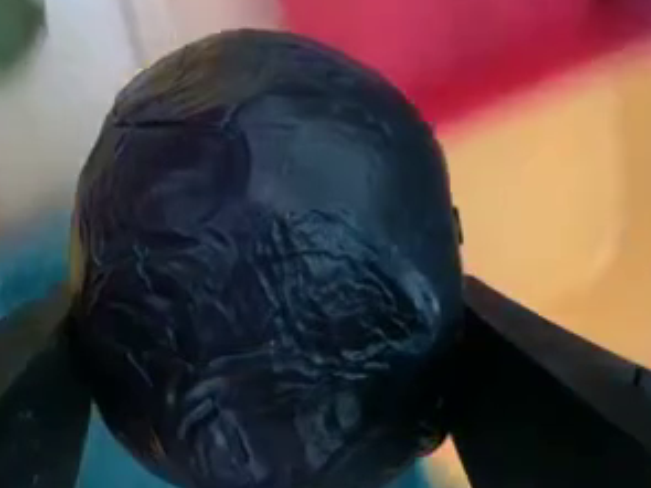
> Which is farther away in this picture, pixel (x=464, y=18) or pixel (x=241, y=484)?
pixel (x=464, y=18)
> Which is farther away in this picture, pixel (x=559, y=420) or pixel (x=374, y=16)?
pixel (x=374, y=16)
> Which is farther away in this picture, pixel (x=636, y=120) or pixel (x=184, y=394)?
pixel (x=636, y=120)
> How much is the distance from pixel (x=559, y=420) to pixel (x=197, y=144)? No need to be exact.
5 cm
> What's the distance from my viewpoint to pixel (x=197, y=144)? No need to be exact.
8 cm
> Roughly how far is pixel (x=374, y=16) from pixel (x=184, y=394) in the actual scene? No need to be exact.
27 cm
